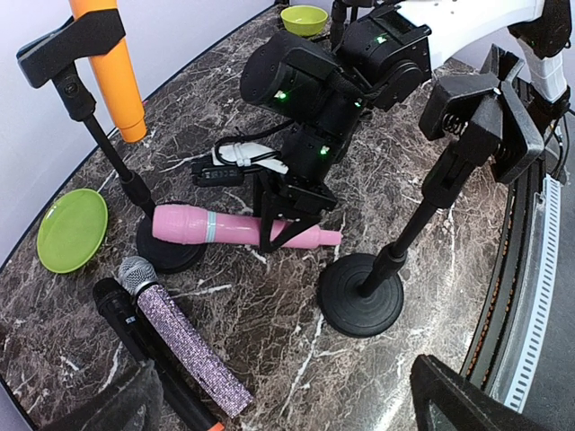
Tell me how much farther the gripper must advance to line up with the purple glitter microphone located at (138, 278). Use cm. 22.4 cm
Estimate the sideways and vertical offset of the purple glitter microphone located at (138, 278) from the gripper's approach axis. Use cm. left: 17.8 cm, then down: 12.5 cm
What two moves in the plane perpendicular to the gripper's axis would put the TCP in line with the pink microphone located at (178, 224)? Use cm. left: 11.4 cm, then down: 5.1 cm
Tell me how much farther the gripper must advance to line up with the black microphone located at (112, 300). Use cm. 20.1 cm
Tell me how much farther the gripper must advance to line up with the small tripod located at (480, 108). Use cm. 4.2 cm
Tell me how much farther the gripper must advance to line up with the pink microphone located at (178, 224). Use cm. 22.8 cm
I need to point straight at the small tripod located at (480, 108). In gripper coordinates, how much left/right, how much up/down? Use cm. right: 7.4 cm, then up: 8.6 cm
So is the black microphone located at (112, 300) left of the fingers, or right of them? left
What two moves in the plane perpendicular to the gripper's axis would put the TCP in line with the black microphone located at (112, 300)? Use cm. left: 21.2 cm, then down: 14.4 cm
